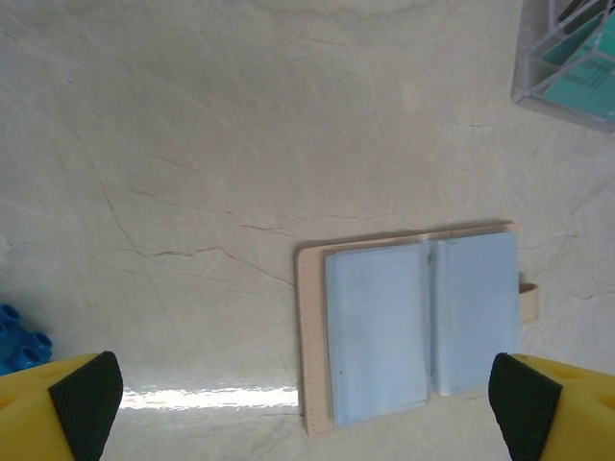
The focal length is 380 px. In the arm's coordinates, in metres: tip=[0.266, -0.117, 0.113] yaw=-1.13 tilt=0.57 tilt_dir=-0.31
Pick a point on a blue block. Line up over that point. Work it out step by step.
Blue block: pixel (19, 348)
Where the gripper would land: (222, 295)
Offset right in the picture ≈ -0.079 m
Offset up in the picture ≈ -0.009 m
Picture right, in the arm's axes = (cos(yaw), sin(yaw)) = (cos(-1.13), sin(-1.13)) = (0.427, -0.904)
Picture up, in the arm's axes = (-sin(yaw), cos(yaw)) = (0.904, 0.427)
Move = offset right * picture right + offset up * picture up = -0.079 * (0.427, -0.904) + (-0.009) * (0.904, 0.427) = (-0.042, 0.068) m
Target = tip + move = (0.266, -0.117) + (-0.042, 0.068) = (0.224, -0.049) m
Length of the move = sqrt((-0.042)^2 + 0.068^2) = 0.080 m
Lined up before moving (within 0.02 m)? 0.080 >= 0.02, so no
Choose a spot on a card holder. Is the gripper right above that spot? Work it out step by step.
Card holder: pixel (414, 322)
Where the gripper would land: (222, 295)
Offset right in the picture ≈ 0.107 m
Offset up in the picture ≈ -0.023 m
Picture right, in the arm's axes = (cos(yaw), sin(yaw)) = (cos(-1.13), sin(-1.13)) = (0.427, -0.904)
Picture up, in the arm's axes = (-sin(yaw), cos(yaw)) = (0.904, 0.427)
Move = offset right * picture right + offset up * picture up = 0.107 * (0.427, -0.904) + (-0.023) * (0.904, 0.427) = (0.025, -0.107) m
Target = tip + move = (0.266, -0.117) + (0.025, -0.107) = (0.291, -0.224) m
Length of the move = sqrt(0.025^2 + (-0.107)^2) = 0.110 m
Lined up (within 0.02 m)? 0.110 >= 0.02, so no
